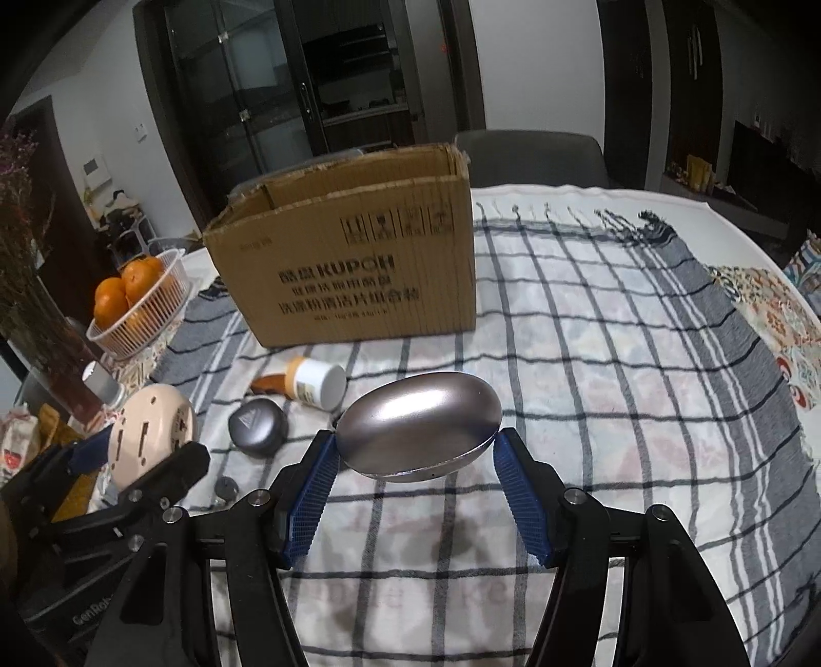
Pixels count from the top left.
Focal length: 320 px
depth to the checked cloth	10.1 in.
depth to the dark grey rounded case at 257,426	9.2 in.
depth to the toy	3.9 in.
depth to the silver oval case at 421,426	3.9 in.
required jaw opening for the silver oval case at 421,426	1.5 in.
